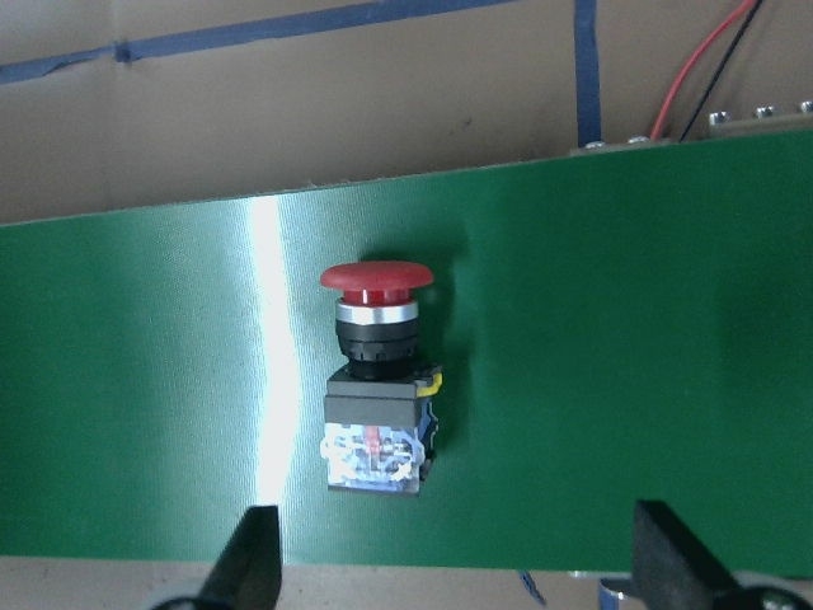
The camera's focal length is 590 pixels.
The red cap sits 19.9cm from the camera.
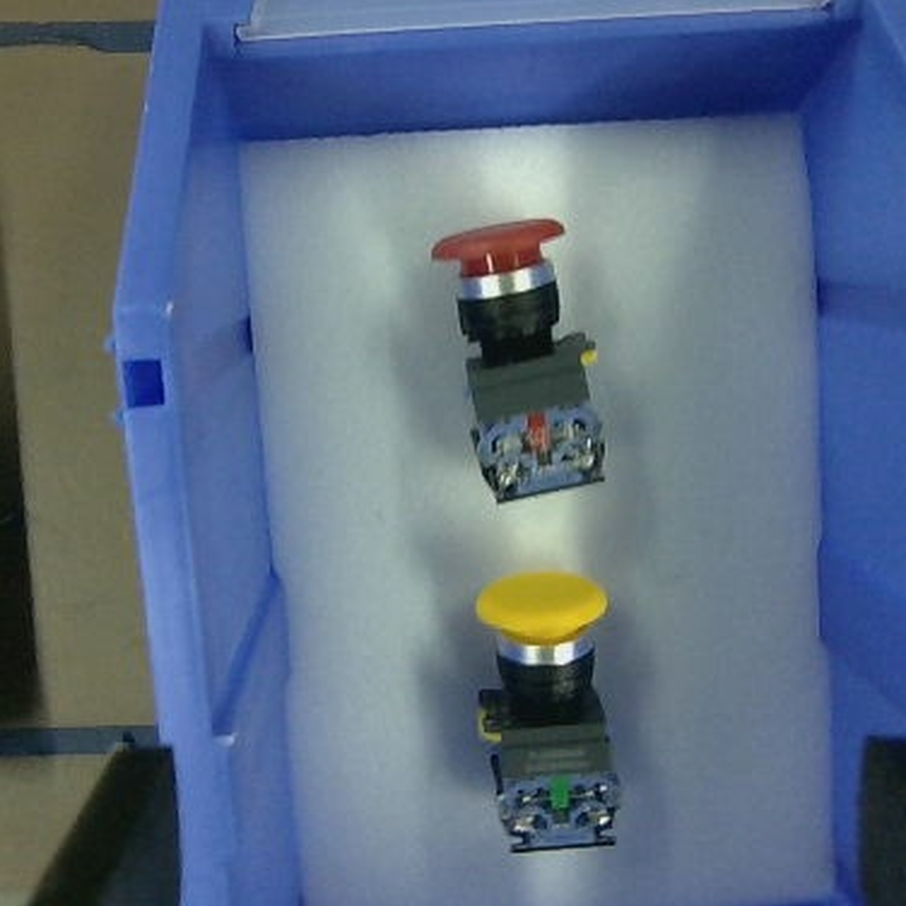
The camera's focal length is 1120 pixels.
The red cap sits 32.5cm from the camera.
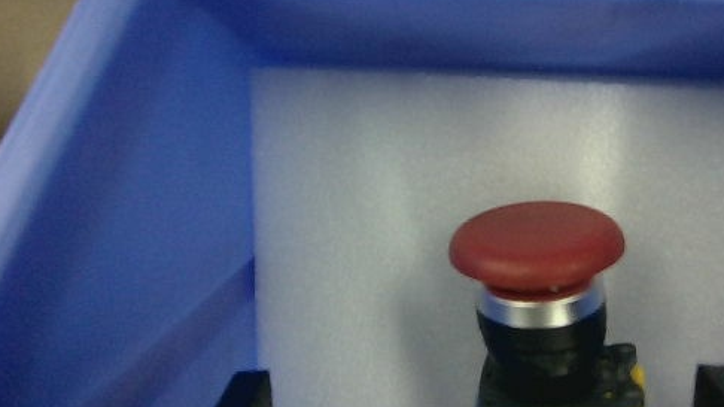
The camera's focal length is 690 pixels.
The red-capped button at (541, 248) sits 16.7cm from the camera.
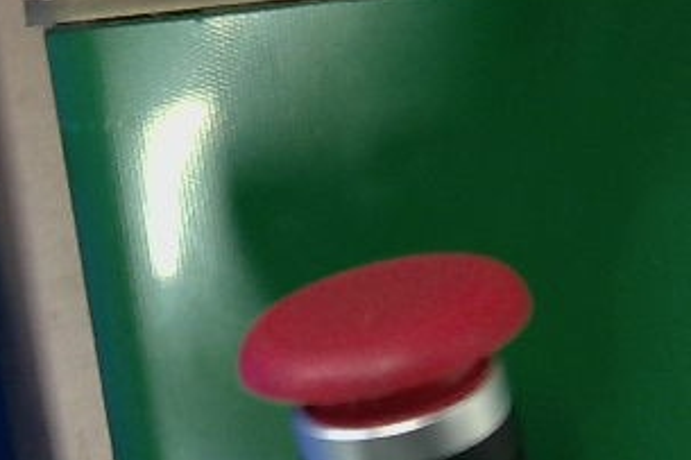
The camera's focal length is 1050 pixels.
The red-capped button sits 14.4cm from the camera.
